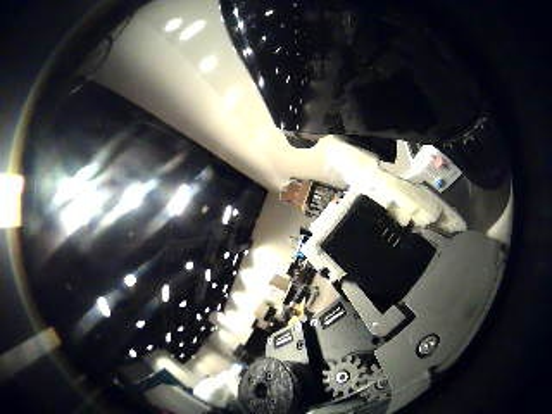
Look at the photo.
[request] the depth at point (261, 306)?
A. 1702cm
B. 891cm
C. 467cm
[reply] C
[request] Report the depth value at point (297, 199).
A. 116cm
B. 221cm
C. 419cm
D. 797cm
[reply] B
[request] If you measured from the camera, would point (237, 268) or point (161, 249) be closer?
A. point (237, 268)
B. point (161, 249)
[reply] B
